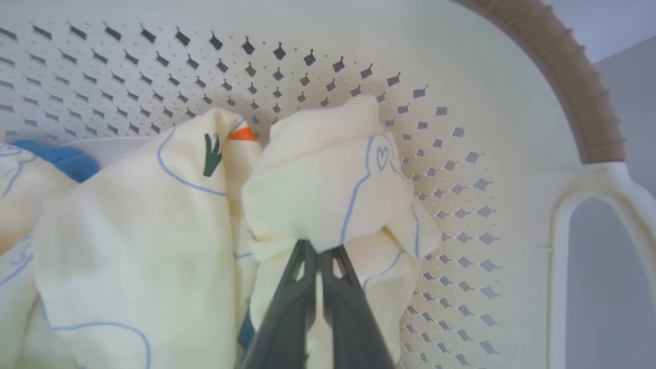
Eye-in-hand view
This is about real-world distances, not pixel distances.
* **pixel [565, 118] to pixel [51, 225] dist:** 186 mm
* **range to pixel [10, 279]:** 95 mm
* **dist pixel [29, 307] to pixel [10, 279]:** 12 mm
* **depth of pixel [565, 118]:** 90 mm
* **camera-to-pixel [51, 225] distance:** 107 mm
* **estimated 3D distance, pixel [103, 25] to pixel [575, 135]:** 161 mm
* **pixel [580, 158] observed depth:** 90 mm
